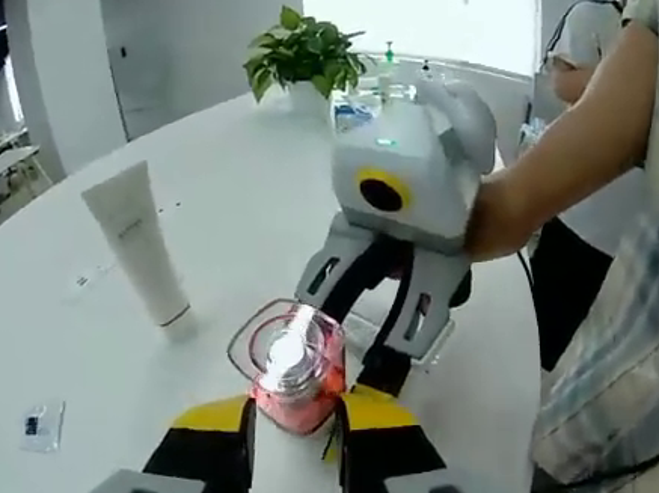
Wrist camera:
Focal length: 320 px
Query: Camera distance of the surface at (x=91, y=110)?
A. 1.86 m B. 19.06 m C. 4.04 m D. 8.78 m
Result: A
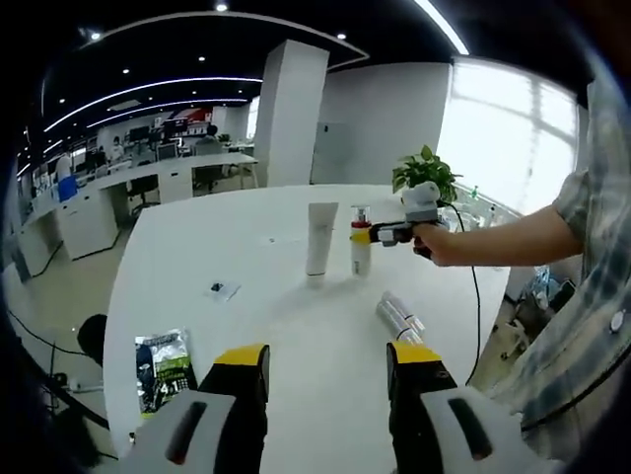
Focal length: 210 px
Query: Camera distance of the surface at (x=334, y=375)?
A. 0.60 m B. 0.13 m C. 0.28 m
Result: C
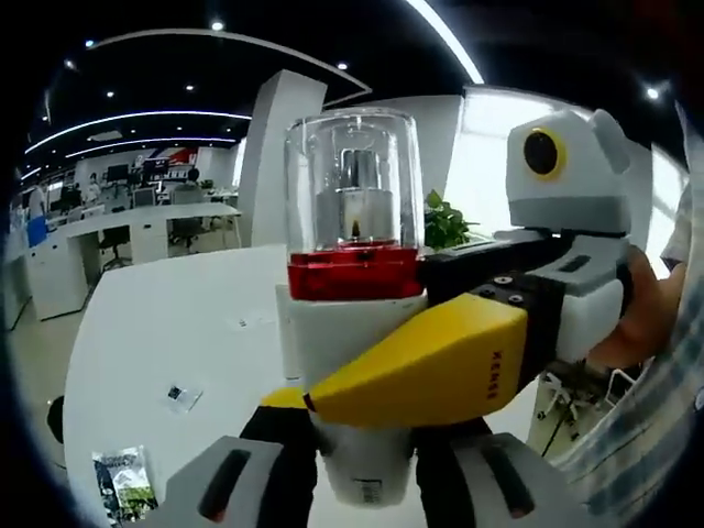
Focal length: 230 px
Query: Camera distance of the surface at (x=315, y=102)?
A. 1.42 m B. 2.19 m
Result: B
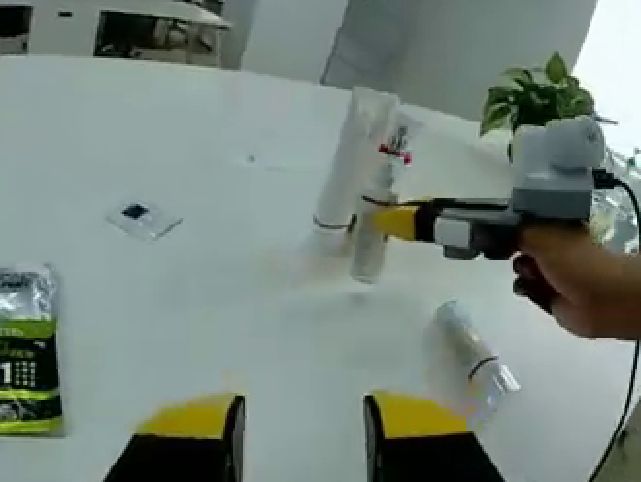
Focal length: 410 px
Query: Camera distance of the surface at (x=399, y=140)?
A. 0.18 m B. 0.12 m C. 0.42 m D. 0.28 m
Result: C
